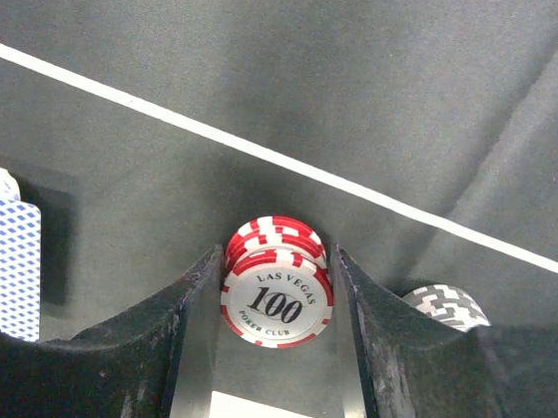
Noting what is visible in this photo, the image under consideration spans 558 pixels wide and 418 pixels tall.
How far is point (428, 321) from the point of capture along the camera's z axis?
8.0 cm

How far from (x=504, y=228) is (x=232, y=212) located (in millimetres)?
106

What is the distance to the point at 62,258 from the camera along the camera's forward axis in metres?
0.161

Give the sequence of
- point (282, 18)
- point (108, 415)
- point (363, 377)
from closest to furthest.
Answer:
point (108, 415)
point (363, 377)
point (282, 18)

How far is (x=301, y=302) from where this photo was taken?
0.138 m

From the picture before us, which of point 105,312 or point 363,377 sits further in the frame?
point 105,312

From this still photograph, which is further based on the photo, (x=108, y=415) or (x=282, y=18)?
(x=282, y=18)

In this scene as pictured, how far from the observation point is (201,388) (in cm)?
10.6

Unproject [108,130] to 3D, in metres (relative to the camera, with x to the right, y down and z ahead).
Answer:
(-0.059, -0.027, 0.137)

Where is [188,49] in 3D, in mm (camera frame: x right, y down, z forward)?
(-29, -51, 125)

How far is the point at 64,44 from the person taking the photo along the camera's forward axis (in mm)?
126

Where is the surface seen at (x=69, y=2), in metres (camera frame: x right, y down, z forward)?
(-0.064, -0.063, 0.120)

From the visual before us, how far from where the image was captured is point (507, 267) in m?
0.157

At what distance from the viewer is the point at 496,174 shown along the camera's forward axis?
0.139m

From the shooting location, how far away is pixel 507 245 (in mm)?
152

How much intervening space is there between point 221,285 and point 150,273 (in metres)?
0.044

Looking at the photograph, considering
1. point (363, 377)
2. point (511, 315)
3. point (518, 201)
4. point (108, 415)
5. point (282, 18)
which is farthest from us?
point (511, 315)

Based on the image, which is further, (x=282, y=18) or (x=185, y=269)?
(x=185, y=269)

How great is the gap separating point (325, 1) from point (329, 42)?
0.012 metres

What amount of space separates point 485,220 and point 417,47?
0.071m

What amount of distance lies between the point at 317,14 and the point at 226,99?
4.0cm

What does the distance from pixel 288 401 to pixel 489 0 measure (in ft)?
0.616

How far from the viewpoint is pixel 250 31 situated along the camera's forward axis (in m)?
0.122
